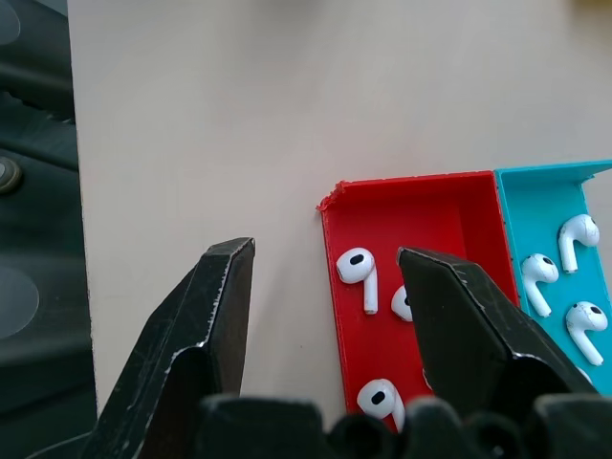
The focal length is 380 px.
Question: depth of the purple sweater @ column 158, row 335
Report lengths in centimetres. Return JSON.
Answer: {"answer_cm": null}

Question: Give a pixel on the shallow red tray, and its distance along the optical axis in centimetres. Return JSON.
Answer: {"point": [401, 205], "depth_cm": 17.9}

